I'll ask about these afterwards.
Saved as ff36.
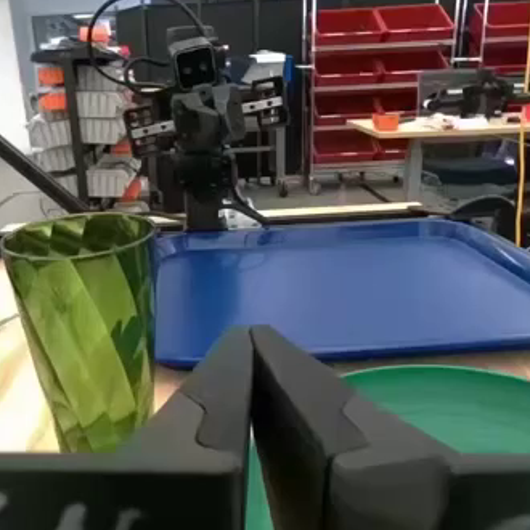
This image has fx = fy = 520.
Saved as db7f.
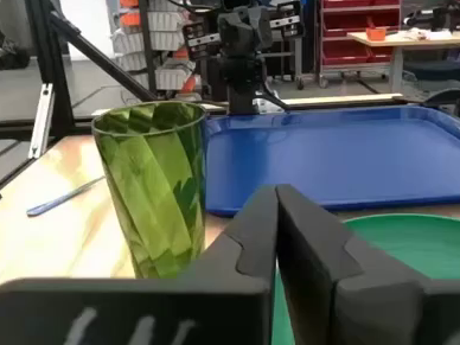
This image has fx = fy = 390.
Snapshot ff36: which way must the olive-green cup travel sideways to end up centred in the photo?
right
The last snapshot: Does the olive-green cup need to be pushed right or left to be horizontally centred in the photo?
right
